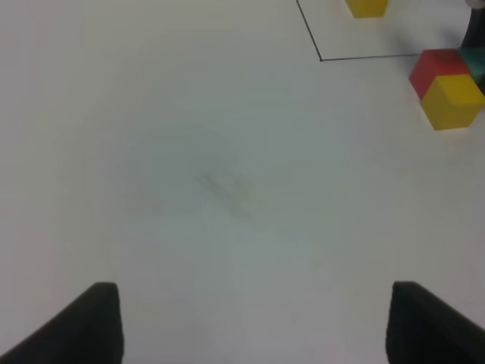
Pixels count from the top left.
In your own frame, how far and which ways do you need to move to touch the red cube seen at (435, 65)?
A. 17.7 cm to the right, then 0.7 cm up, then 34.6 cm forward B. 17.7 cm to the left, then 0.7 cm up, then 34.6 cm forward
A
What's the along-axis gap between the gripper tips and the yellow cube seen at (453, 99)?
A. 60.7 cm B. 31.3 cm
B
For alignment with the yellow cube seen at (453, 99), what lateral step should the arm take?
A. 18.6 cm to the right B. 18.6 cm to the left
A
